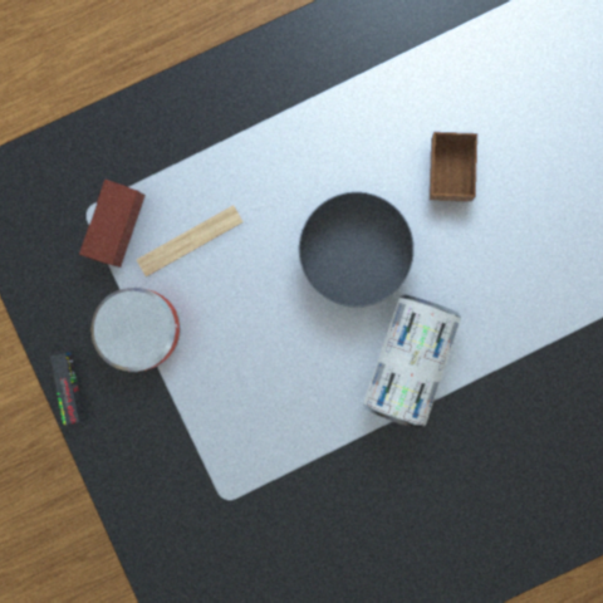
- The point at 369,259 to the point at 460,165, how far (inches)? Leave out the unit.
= 5.4
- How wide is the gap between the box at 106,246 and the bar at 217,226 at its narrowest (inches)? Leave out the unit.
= 0.5
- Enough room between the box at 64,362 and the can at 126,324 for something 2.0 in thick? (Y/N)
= N
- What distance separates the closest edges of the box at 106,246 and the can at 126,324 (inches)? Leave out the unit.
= 1.0
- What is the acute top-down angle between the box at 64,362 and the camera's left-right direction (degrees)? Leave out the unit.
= 78
